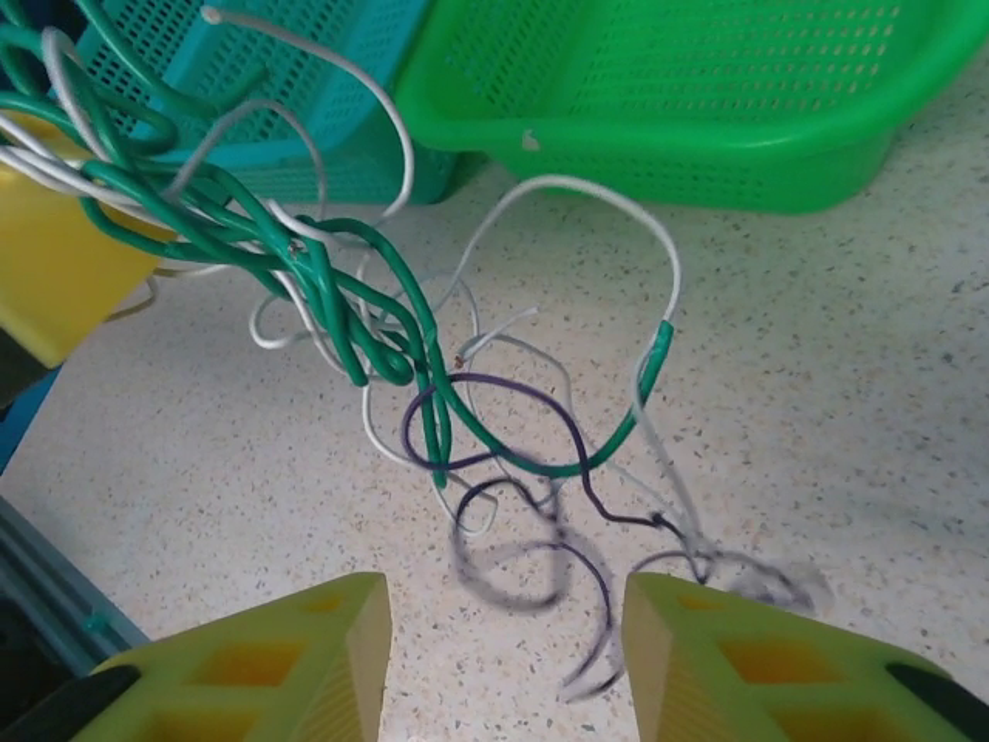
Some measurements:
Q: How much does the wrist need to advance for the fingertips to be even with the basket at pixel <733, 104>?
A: The basket at pixel <733, 104> lies ahead of the gripper tips, along the gripper axis, by 0.293 m.
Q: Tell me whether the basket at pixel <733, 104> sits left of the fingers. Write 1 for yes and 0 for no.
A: 0
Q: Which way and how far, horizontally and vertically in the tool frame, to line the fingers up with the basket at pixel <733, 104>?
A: To center the basket at pixel <733, 104> on the tool axis, the gripper moves 0.126 m right and 0.061 m up.
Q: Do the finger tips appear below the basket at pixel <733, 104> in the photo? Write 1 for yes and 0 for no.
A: 1.
